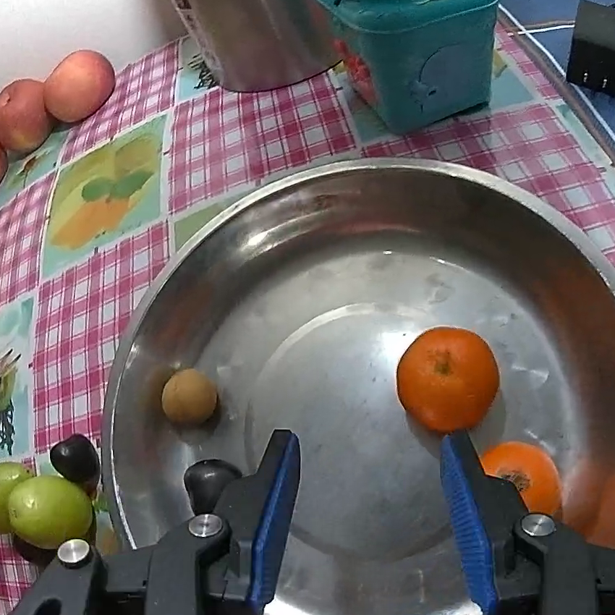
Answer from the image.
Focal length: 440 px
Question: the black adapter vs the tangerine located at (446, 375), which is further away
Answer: the black adapter

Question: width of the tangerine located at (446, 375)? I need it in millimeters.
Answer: 37mm

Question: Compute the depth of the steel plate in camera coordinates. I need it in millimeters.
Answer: 214mm

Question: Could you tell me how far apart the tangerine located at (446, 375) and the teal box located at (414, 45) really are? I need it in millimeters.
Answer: 153mm

